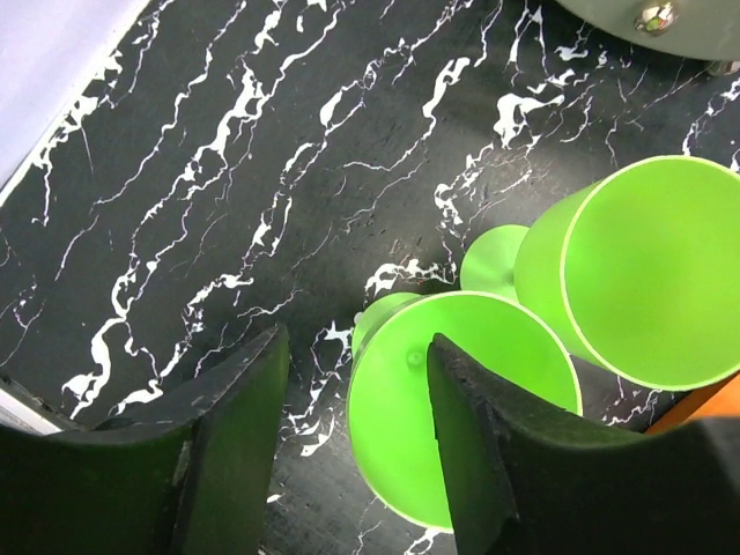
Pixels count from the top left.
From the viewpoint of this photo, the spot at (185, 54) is 31.7 centimeters away.
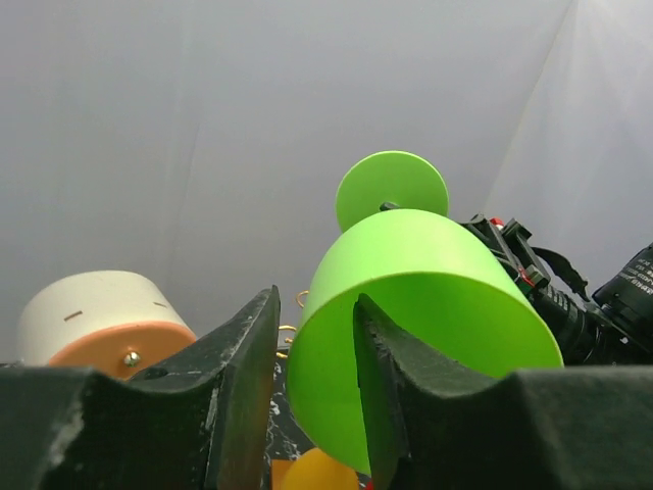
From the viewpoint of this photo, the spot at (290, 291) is 96.8 centimeters away.
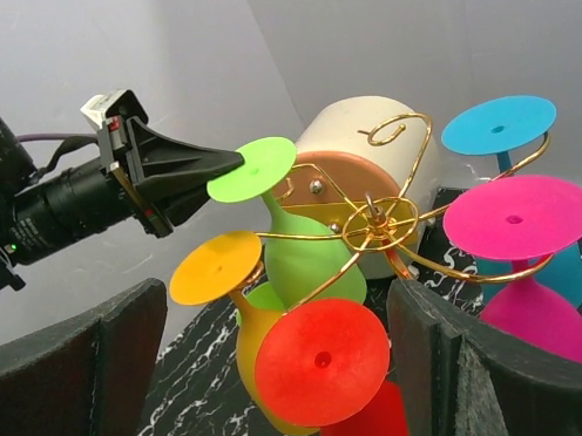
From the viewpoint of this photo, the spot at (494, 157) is 79.7 centimeters away.
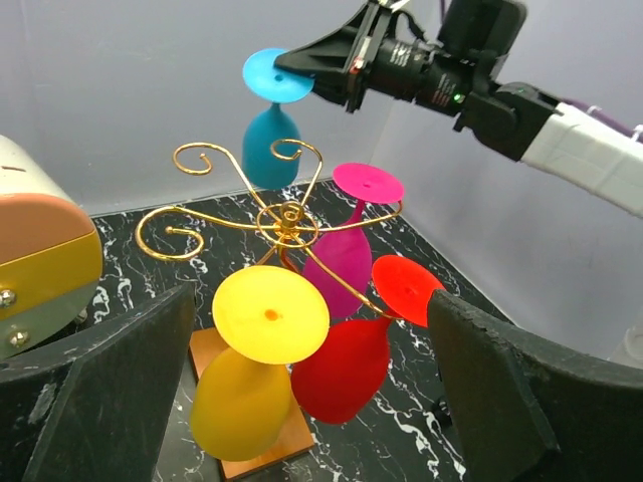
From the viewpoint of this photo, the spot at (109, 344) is 8.9 centimeters away.
